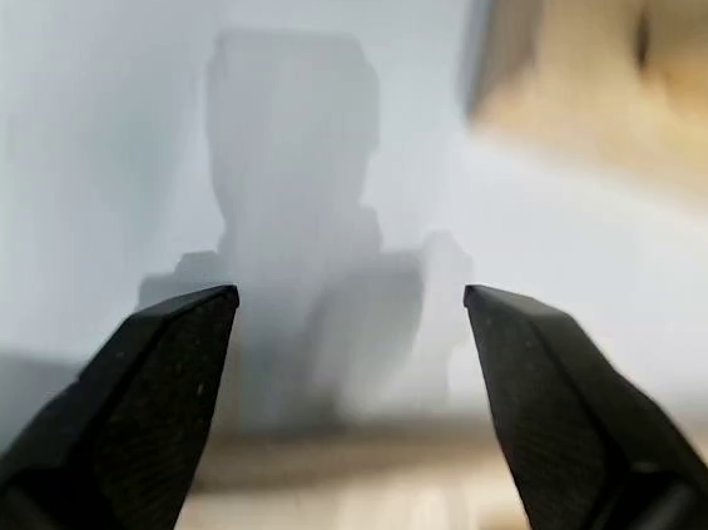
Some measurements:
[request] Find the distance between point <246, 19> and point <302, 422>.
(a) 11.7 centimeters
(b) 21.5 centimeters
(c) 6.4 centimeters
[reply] (a)
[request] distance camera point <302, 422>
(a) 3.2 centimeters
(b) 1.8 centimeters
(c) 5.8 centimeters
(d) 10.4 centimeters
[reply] (d)
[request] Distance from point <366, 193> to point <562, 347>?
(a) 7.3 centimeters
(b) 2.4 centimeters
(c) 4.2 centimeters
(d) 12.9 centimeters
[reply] (a)
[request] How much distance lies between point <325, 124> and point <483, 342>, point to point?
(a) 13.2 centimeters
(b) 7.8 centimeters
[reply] (b)
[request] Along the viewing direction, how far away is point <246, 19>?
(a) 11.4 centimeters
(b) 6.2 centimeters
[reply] (a)
